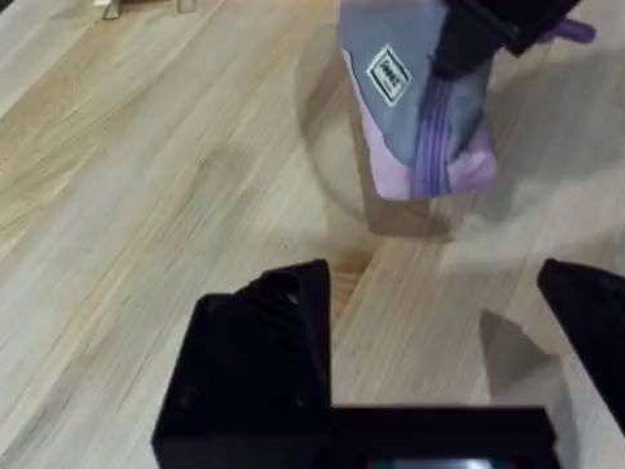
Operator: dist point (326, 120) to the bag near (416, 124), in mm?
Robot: 132 millimeters
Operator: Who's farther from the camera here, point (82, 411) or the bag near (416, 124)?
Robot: Point (82, 411)
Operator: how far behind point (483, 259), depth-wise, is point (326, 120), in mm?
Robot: 56 millimeters
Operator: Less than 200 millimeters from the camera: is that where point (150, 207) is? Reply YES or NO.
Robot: NO
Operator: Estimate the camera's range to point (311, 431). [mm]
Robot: 92 millimeters
